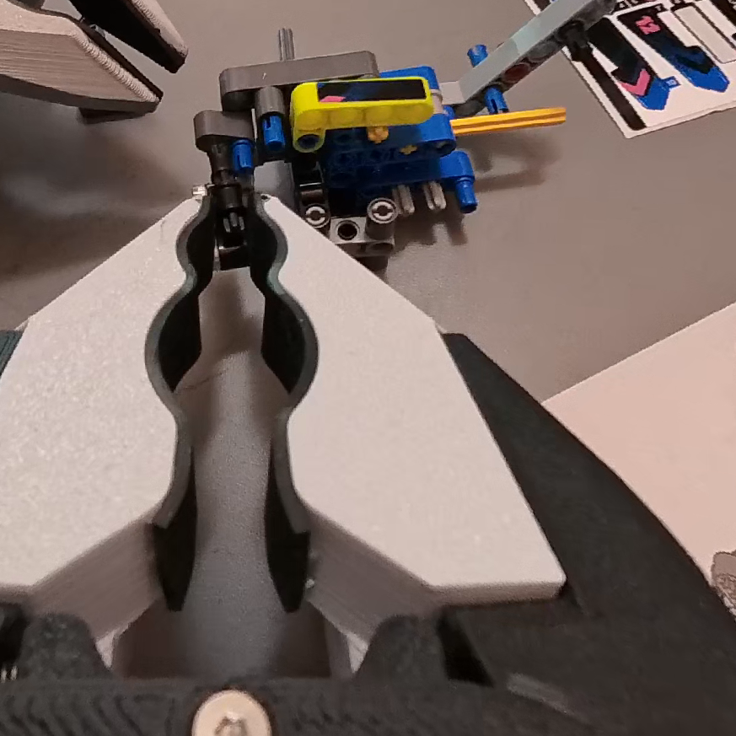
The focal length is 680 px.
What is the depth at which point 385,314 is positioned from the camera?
0.330 feet

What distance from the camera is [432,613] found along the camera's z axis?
0.07 metres

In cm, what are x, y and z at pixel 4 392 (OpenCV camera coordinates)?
(-4.5, 0.3, 7.8)

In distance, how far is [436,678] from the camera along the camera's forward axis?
0.06 m

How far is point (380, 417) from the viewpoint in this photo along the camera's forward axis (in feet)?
0.28

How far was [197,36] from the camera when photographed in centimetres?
20.7

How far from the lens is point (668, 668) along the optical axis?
0.225ft

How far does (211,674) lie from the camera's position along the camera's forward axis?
150 millimetres

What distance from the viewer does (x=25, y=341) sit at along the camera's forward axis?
0.281 feet

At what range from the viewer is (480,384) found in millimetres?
92
